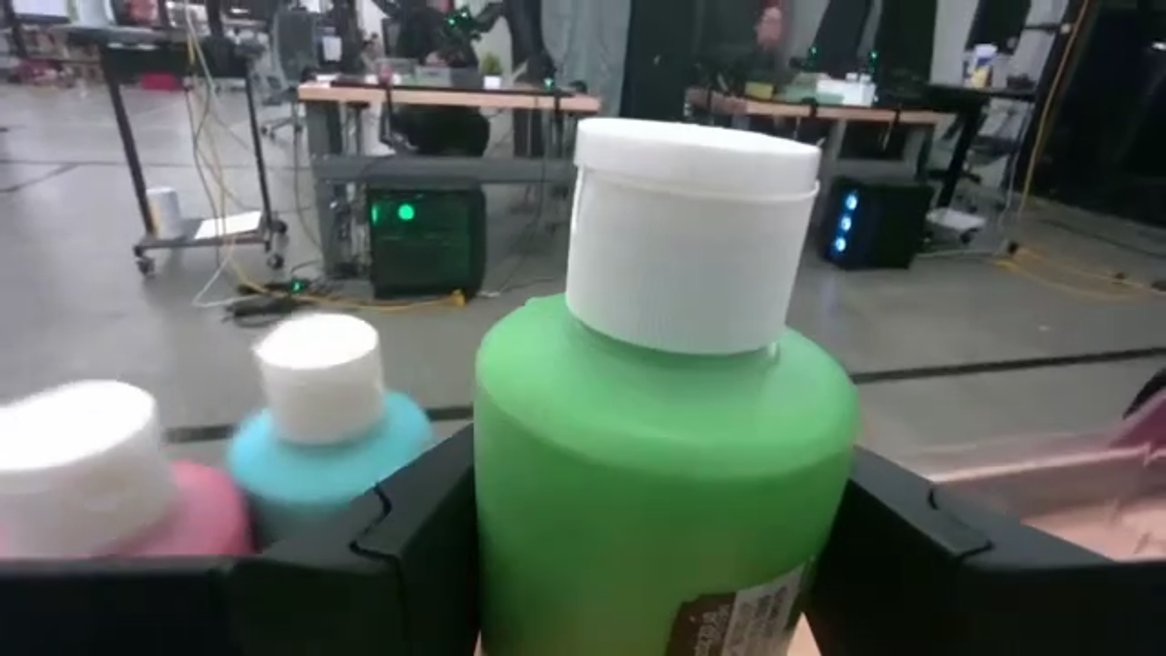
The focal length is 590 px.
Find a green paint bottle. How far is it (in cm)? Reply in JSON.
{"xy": [665, 476], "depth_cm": 5.9}
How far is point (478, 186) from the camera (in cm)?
252.7
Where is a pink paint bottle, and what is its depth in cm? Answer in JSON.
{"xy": [110, 492], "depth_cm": 10.6}
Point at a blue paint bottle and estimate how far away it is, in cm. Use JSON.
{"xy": [328, 429], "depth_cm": 14.2}
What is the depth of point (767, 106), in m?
2.954
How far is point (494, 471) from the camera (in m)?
0.070
